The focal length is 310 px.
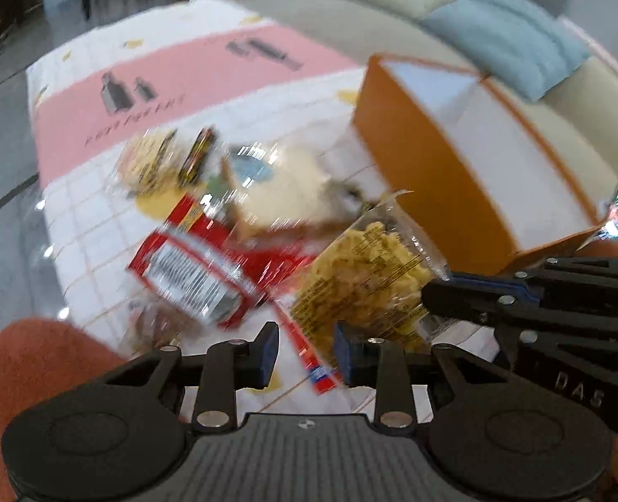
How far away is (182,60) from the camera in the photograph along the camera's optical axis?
473 mm

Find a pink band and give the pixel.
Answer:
[187, 75]

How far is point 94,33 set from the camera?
56.8 cm

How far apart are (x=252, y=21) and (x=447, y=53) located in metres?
0.520

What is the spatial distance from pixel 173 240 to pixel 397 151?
24.3 cm

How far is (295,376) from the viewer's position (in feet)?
0.774

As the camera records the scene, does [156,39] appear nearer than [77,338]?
No

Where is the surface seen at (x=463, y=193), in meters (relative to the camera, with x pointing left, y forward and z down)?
(-0.129, 0.235, -0.049)

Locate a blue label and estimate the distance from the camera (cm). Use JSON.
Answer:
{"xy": [251, 169], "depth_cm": 29.1}

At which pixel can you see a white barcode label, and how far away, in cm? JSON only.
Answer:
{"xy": [195, 267], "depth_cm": 23.3}

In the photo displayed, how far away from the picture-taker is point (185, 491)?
38mm

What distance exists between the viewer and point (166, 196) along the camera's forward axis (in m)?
0.306

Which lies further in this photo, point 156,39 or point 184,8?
point 184,8

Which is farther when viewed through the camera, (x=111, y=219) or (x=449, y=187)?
(x=111, y=219)

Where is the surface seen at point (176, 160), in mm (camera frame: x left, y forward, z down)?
(146, 315, -101)

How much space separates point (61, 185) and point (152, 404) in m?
0.385

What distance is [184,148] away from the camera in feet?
1.083

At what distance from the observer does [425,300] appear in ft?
0.470

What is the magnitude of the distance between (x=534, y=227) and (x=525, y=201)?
0.125ft

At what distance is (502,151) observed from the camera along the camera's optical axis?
0.378 metres
